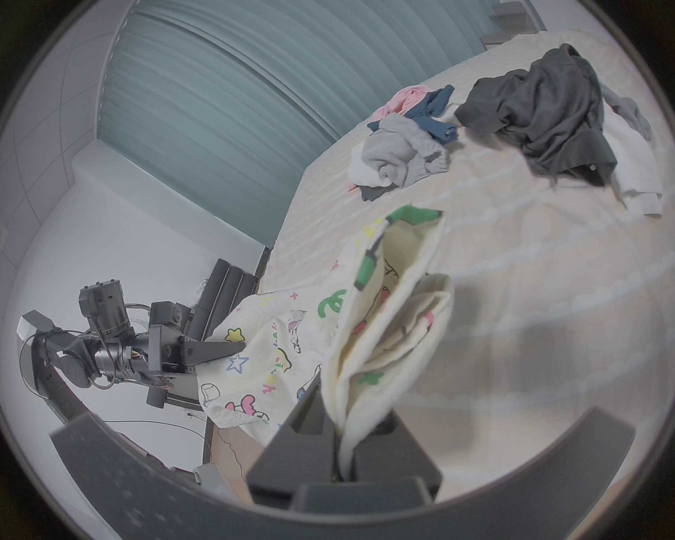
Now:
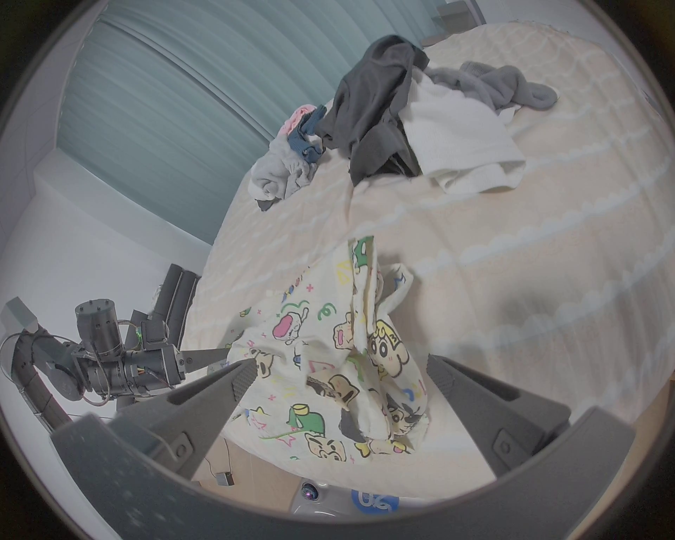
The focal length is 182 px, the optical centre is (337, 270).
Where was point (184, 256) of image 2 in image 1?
[233, 252]
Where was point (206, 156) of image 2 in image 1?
[261, 150]
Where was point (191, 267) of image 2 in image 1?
[239, 263]
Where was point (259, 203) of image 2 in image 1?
[364, 189]
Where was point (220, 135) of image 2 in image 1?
[277, 128]
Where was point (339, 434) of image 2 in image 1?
out of view
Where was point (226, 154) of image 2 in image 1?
[283, 149]
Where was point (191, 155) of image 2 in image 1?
[245, 148]
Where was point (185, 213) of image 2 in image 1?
[235, 209]
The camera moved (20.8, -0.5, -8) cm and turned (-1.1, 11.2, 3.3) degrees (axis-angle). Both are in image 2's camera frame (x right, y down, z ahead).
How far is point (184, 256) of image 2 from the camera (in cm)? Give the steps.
Same point in image 1: (233, 252)
Lens distortion: too large to triangulate
Depth by eye ≈ 177.8 cm
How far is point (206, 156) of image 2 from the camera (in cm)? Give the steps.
Same point in image 1: (261, 150)
Lens distortion: too large to triangulate
Depth by eye ≈ 125.4 cm
